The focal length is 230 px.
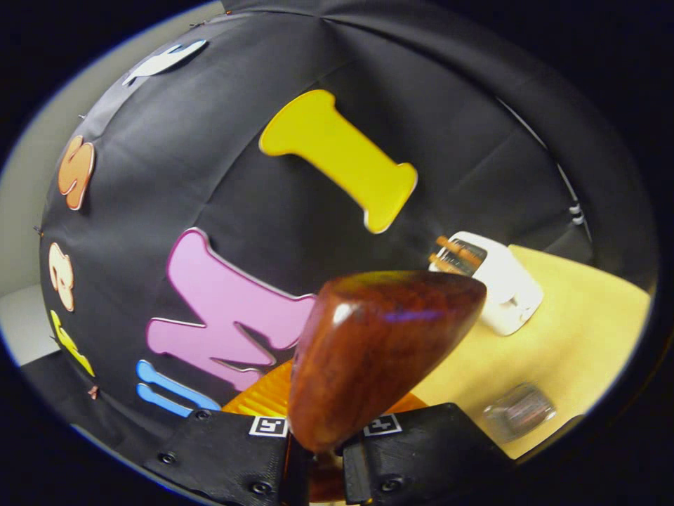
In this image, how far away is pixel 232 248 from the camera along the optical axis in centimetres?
34.0

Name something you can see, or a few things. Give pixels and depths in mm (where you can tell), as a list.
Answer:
- small clear container [517, 407]
- white box-shaped chopstick holder [499, 280]: 283 mm
- reddish-brown wooden spoon [377, 351]

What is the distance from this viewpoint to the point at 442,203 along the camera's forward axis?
1.435 ft

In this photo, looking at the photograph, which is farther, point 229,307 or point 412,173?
point 412,173

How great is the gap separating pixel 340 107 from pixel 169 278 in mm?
474

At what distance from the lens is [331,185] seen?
360mm

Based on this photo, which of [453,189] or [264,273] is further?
[453,189]

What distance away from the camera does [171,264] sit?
32.1 cm

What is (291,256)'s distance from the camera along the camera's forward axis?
1.201 ft

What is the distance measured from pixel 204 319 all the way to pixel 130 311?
0.671 ft

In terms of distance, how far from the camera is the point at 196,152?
307 millimetres

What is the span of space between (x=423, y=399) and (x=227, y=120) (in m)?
0.772

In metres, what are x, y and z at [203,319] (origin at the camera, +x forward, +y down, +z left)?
(0.344, 0.138, 0.243)

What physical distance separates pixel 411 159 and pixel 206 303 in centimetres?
49.1

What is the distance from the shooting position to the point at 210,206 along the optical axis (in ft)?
1.069

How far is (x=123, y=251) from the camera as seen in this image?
30.6 cm

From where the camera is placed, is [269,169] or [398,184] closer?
[269,169]

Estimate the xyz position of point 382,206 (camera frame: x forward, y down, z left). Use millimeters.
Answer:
(396, -96, -85)
